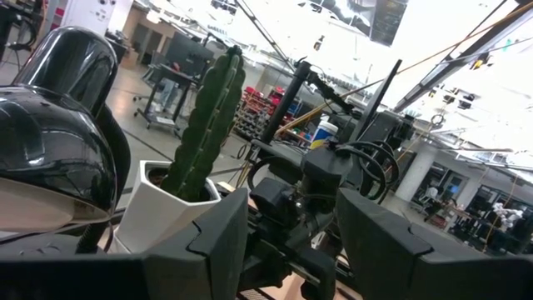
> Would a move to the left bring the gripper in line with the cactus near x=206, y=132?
Yes
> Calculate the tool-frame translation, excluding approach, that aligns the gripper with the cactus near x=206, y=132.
Left by 10.2 cm, then down by 5.1 cm
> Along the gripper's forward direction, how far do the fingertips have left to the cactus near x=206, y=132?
28.3 cm
